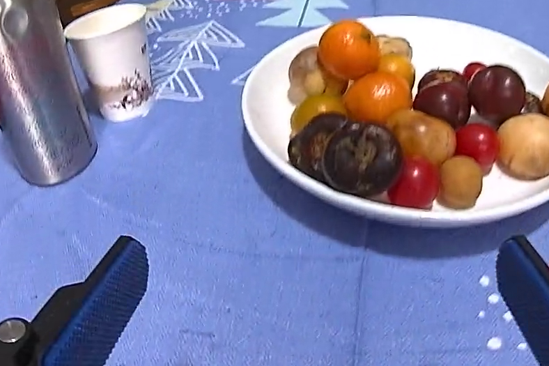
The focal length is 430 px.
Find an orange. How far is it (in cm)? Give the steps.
Location: (348, 51)
Edges: (320, 63), (375, 37)
Span in pixels = √((375 − 320)² + (63 − 37)²) = 61 px
Real span ≈ 4.3 cm
Depth = focal length × real span / span in pixels = 430 × 4.3 / 61 = 30.3 cm
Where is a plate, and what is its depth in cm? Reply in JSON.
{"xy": [441, 44], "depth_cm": 38.4}
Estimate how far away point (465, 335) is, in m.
0.18
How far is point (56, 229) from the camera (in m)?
0.24
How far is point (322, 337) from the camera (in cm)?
18.7
